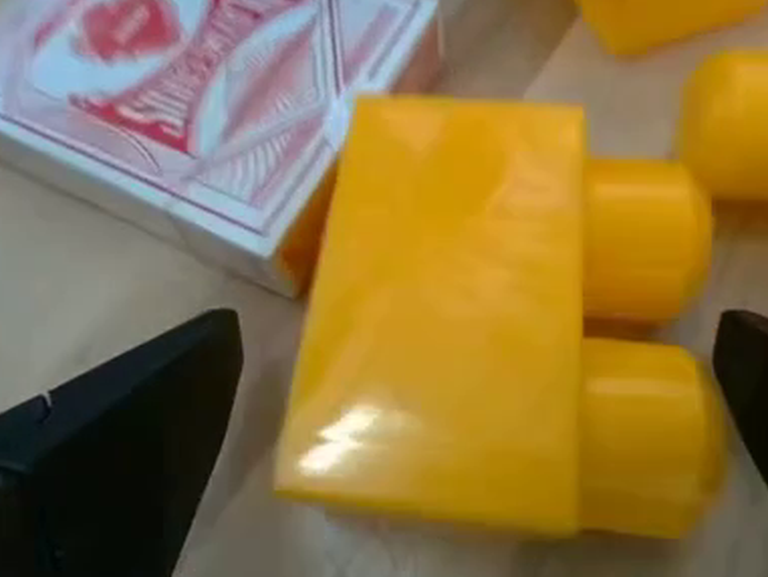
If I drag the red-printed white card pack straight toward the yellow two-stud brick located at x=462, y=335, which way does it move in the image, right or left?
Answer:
right
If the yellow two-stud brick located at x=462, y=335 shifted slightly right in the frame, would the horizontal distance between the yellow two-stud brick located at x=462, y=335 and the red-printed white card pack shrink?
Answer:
no
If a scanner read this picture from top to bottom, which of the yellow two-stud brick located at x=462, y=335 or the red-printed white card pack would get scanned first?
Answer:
the red-printed white card pack
